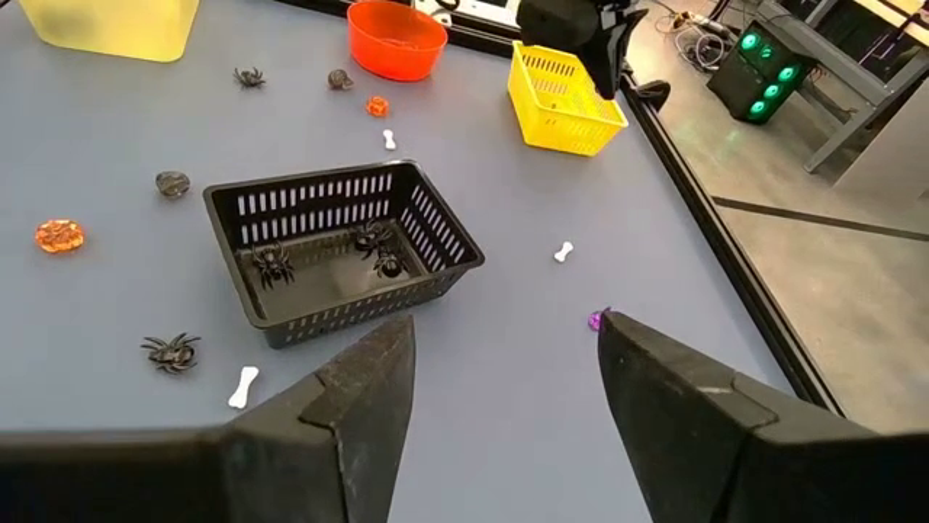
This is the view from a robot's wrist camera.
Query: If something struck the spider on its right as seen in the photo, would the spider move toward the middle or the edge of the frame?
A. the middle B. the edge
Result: B
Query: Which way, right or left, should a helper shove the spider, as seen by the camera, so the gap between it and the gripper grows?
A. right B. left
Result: B
